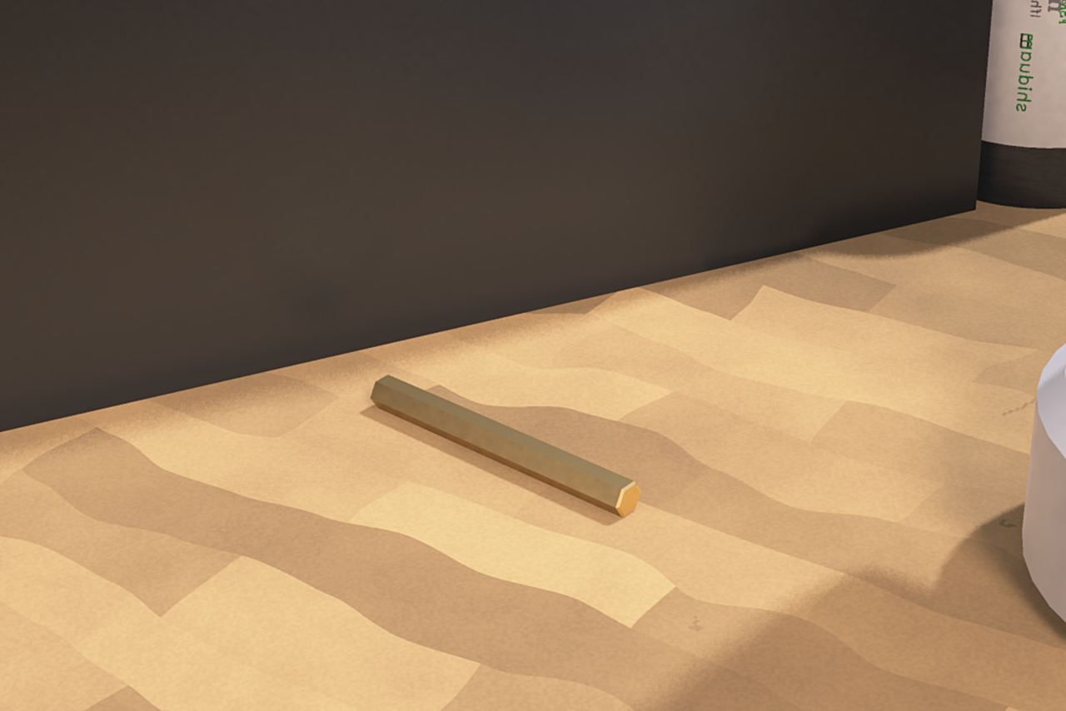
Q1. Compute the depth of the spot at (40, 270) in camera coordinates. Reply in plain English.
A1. About 14 inches.

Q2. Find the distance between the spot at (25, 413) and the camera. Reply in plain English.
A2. I'd estimate 15 inches.

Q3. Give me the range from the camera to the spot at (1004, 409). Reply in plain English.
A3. Its depth is about 14 inches.

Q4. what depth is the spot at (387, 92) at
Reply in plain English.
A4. I'd say 15 inches.

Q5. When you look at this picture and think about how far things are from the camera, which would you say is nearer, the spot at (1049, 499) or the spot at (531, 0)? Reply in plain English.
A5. The spot at (1049, 499) sits closer.

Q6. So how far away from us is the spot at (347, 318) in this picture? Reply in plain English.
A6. Depth: 15 inches.

